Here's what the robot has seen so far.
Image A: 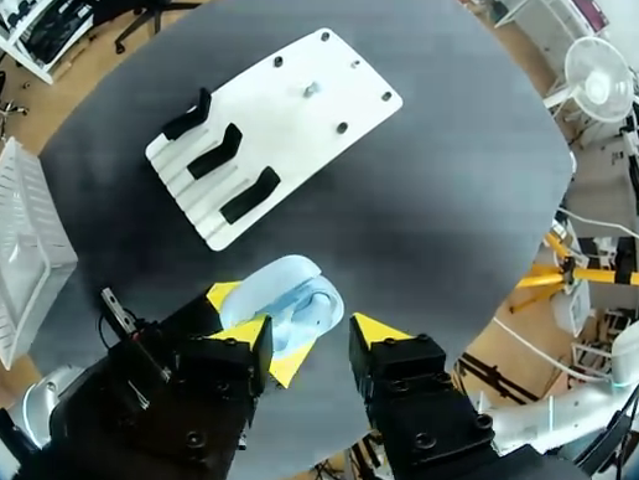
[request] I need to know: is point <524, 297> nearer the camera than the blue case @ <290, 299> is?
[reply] no
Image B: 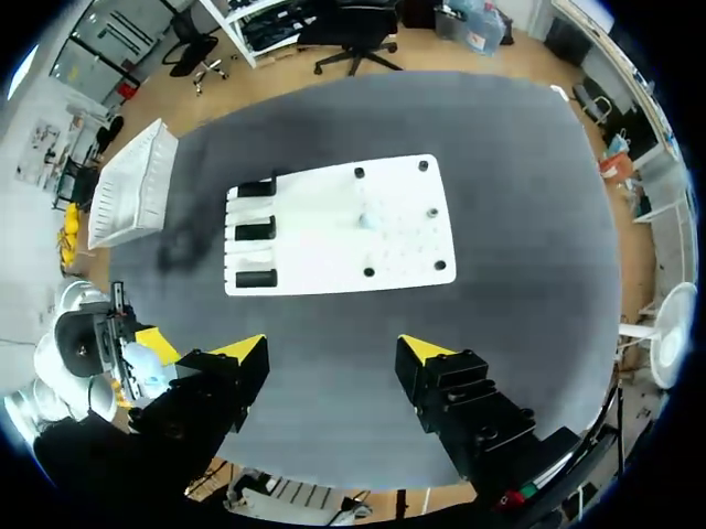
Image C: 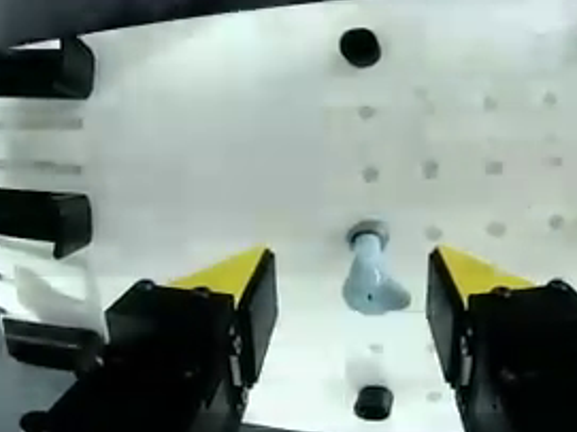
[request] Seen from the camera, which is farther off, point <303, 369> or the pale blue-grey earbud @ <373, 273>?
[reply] point <303, 369>
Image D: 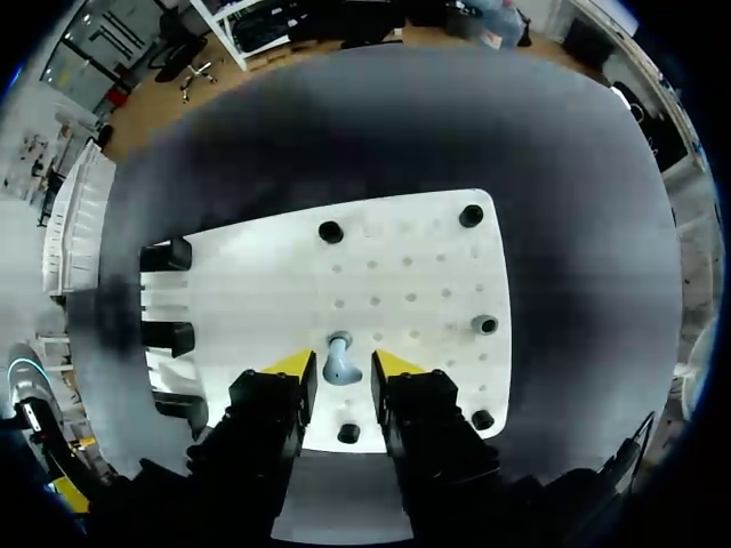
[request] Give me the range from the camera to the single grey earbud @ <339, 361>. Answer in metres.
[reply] 0.098 m
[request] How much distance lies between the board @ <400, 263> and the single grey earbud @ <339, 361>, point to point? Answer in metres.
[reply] 0.063 m
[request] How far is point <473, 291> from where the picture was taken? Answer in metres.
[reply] 0.124 m
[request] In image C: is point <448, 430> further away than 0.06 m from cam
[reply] yes
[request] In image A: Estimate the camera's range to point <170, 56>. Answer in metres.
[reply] 0.259 m
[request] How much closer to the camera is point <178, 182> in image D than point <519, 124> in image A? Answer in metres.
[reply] 0.154 m
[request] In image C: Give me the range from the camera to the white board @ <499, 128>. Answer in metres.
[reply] 0.128 m
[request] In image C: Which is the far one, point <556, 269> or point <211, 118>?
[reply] point <211, 118>
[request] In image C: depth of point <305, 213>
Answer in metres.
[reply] 0.151 m
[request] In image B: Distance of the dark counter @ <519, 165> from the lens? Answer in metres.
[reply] 0.239 m
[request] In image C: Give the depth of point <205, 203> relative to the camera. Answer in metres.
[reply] 0.162 m
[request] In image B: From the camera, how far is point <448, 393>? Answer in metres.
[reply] 0.062 m
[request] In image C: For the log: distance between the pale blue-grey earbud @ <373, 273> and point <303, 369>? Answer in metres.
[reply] 0.061 m
